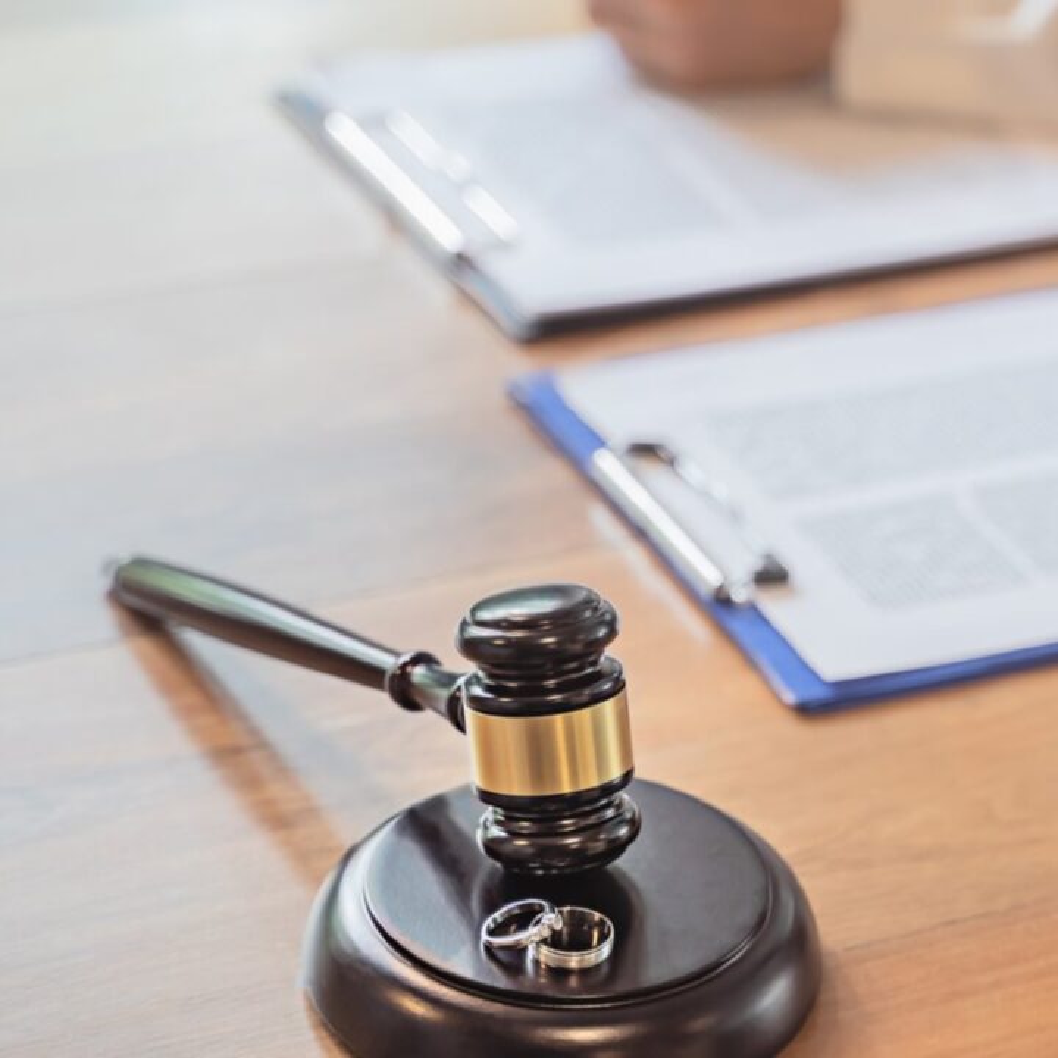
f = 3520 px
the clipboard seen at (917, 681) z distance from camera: 111.7 centimeters
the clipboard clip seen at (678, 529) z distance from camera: 118.4 centimeters
